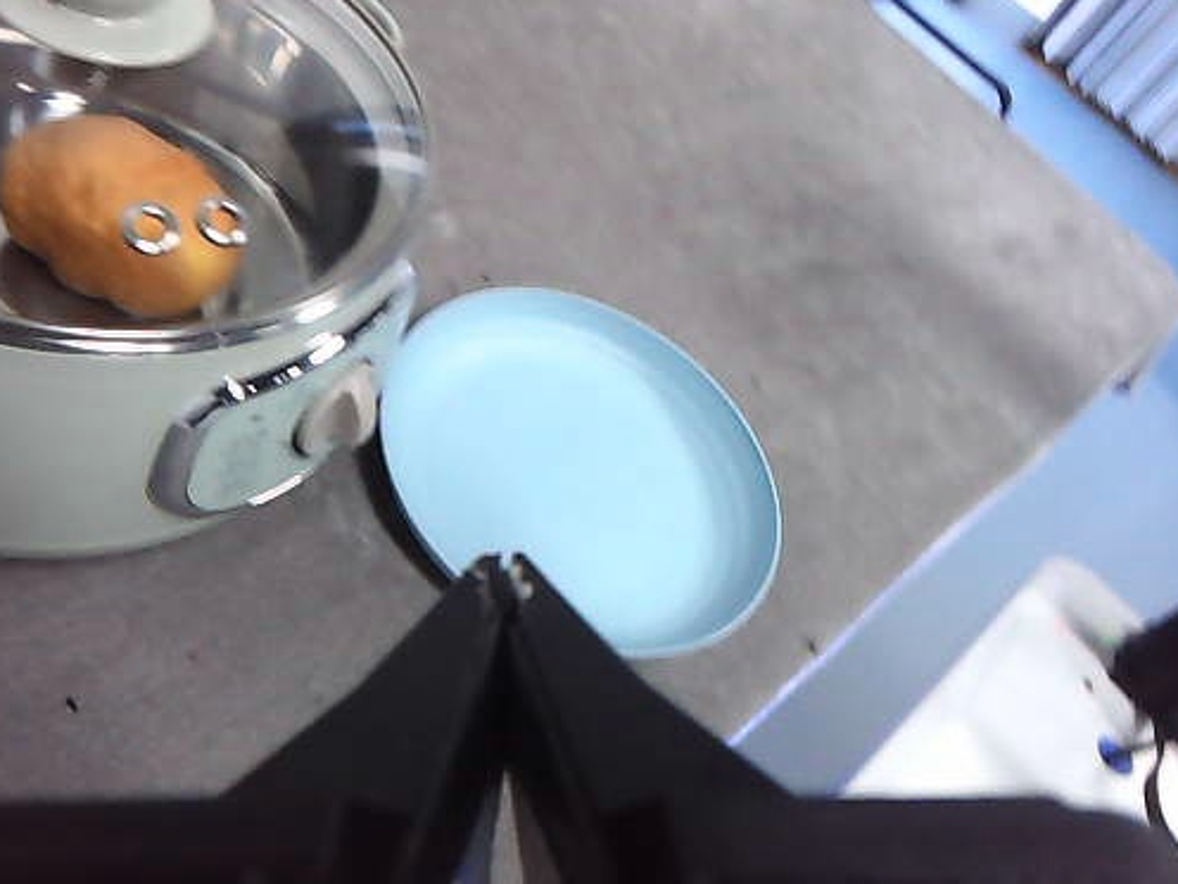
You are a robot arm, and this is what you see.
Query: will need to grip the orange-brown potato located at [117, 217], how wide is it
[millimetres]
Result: 64 mm
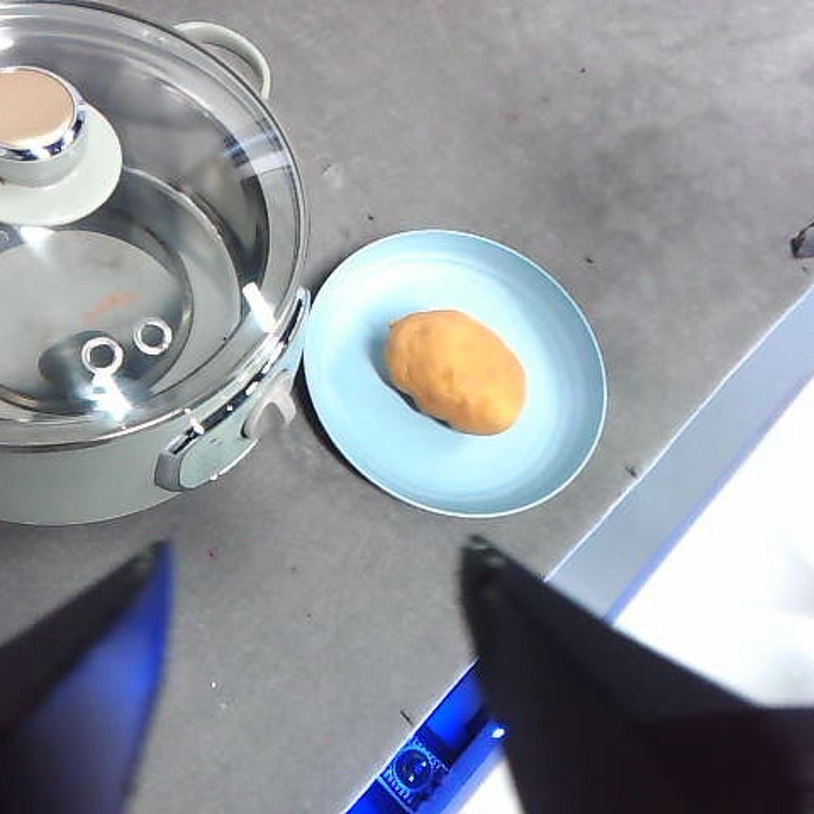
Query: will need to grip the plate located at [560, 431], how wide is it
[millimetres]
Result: 199 mm
